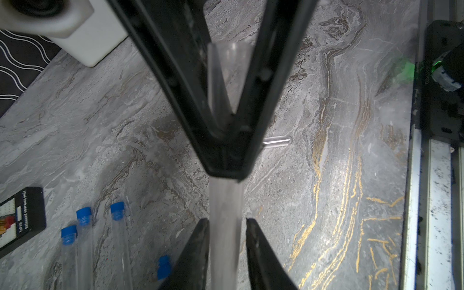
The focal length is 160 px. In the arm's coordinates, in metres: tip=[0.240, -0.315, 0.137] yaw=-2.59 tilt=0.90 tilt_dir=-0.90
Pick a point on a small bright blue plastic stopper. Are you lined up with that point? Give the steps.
Small bright blue plastic stopper: at (83, 216)
Going straight down, the gripper lands at: (229, 228)
Offset right in the image ≈ -0.226 m
Offset up in the image ≈ 0.004 m
Image right, in the arm's axes = (cos(yaw), sin(yaw)) = (cos(-2.59), sin(-2.59)) = (-0.852, -0.524)
Image up, in the arm's axes = (-sin(yaw), cos(yaw)) = (0.524, -0.852)
Move = offset right · image right + offset up · image up = -0.226 · (-0.852, -0.524) + 0.004 · (0.524, -0.852) = (0.195, 0.115) m
Target = tip + move = (0.240, -0.315) + (0.195, 0.115) = (0.435, -0.200) m
Length of the move = √(0.195² + 0.115²) = 0.226 m
Lined up (within 0.02 m)? 0.226 ≥ 0.02, so no
